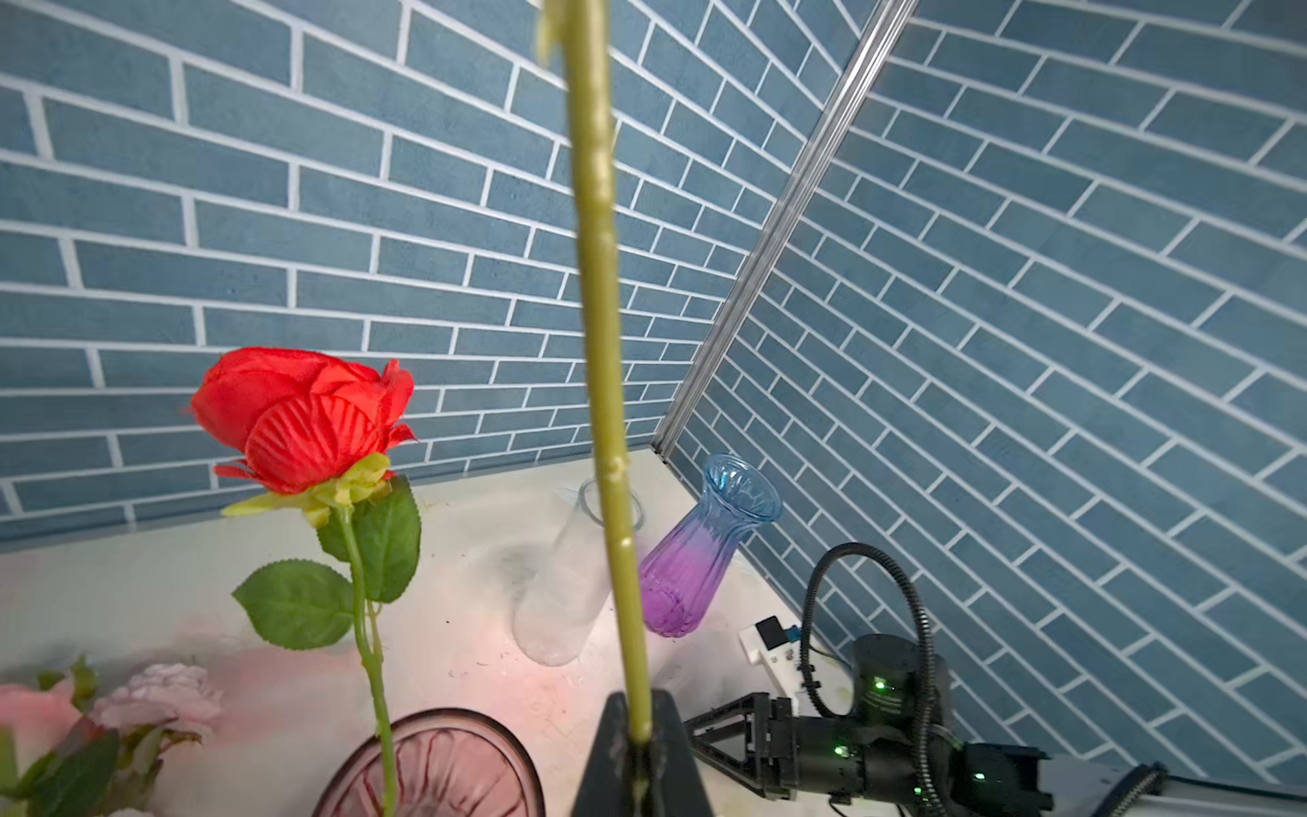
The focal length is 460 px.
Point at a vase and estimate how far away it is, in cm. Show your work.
Pixel: (683, 568)
Opposite edges: (651, 630), (755, 468)
Apparent size = √((755 − 651)² + (630 − 468)²) = 193 px
Physical size ≈ 23.3 cm
Distance from the camera = focal length × physical size / apparent size = 460 × 23.3 / 193 = 55.5 cm
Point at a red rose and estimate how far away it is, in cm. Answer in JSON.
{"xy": [306, 410], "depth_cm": 18.3}
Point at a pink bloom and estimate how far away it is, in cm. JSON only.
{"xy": [170, 696], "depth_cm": 31.4}
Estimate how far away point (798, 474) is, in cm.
78.7
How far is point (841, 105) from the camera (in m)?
0.651
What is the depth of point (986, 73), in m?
0.556
